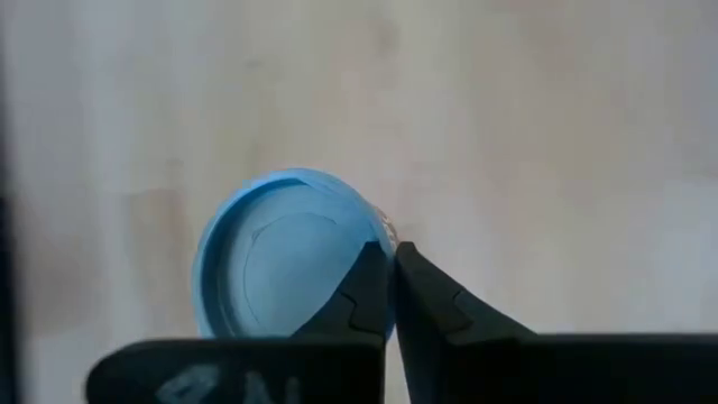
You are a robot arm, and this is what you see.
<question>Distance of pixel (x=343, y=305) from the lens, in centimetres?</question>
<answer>Roughly 6.6 cm.</answer>
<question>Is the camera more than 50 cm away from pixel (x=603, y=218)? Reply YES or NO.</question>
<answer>NO</answer>
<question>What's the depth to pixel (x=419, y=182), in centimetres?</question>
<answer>I'd say 22.3 cm.</answer>
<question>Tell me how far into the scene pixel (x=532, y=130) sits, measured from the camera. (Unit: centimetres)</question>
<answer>Depth: 23.0 cm.</answer>
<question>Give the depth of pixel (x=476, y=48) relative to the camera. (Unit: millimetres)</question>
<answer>Roughly 231 mm from the viewpoint.</answer>
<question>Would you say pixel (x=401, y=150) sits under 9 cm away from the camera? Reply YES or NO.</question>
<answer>NO</answer>
